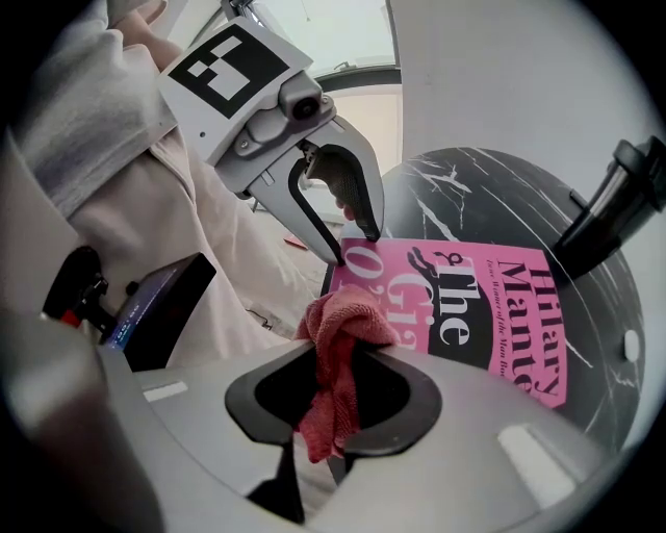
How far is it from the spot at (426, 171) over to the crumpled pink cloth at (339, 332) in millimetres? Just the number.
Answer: 318
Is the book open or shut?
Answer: It is shut.
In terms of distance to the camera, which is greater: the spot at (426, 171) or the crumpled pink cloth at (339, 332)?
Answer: spot at (426, 171)
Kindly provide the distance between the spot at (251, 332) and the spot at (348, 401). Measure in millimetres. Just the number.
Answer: 171
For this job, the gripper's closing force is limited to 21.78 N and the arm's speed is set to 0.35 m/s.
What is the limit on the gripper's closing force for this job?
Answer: The gripper's closing force is limited to 21.78 N.
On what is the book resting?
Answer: The book is resting on a round table with a dark, marble-patterned top.
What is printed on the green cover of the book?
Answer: The book's cover is pink, not green.
